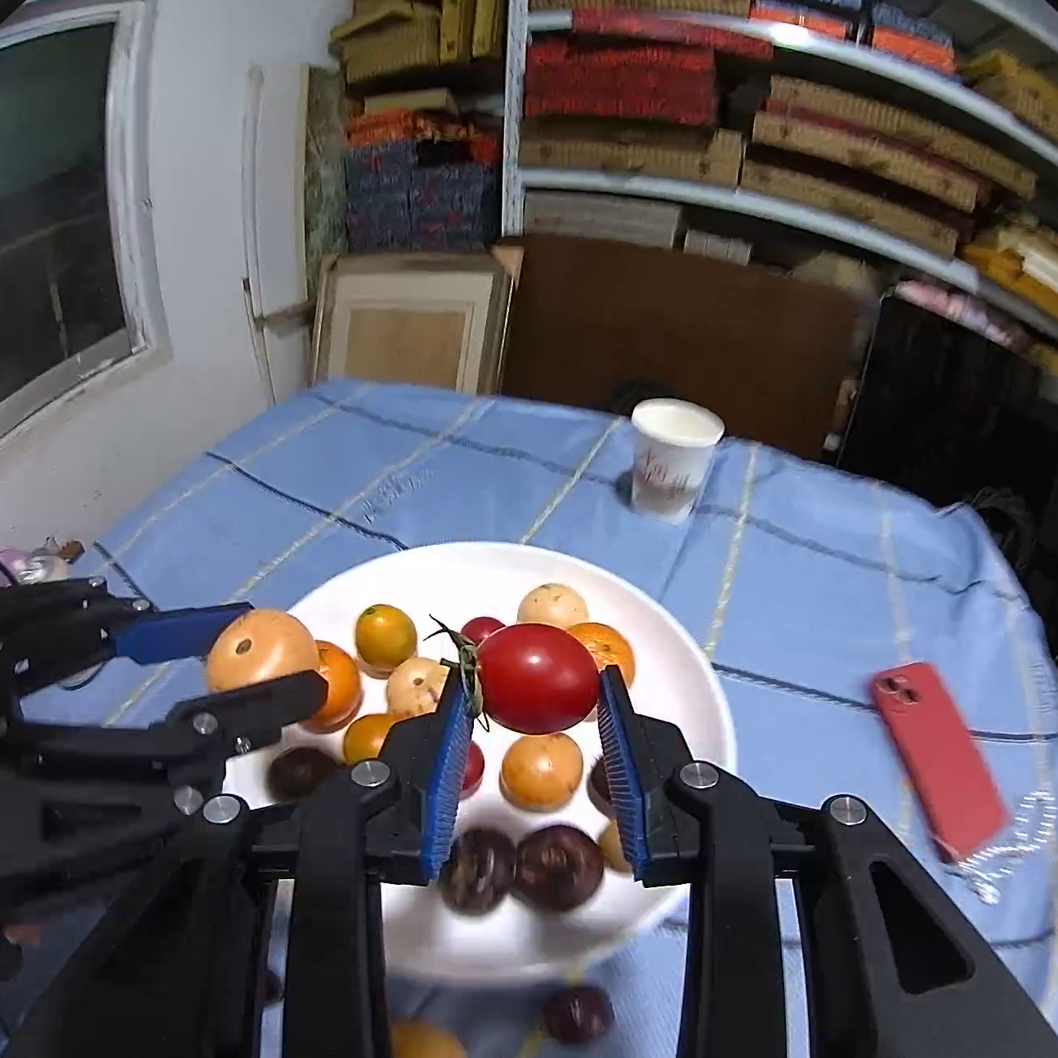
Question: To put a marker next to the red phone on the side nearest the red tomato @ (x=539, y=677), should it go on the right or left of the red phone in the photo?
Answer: left

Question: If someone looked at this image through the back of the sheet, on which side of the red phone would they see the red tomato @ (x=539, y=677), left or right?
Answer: right

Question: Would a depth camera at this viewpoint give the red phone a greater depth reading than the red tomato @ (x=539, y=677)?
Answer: yes

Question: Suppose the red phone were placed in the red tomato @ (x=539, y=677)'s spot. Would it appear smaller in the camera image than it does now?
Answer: no

